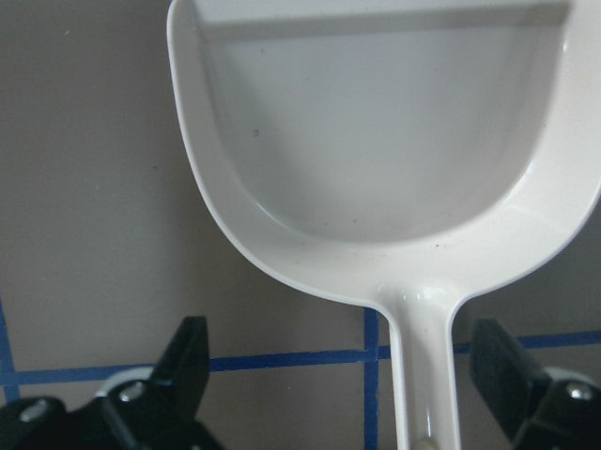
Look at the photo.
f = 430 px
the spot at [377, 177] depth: 26 centimetres
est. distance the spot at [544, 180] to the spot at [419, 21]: 12 centimetres
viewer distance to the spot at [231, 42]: 24 centimetres
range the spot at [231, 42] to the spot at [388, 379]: 23 centimetres
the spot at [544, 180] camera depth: 25 centimetres
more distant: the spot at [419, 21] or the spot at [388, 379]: the spot at [388, 379]
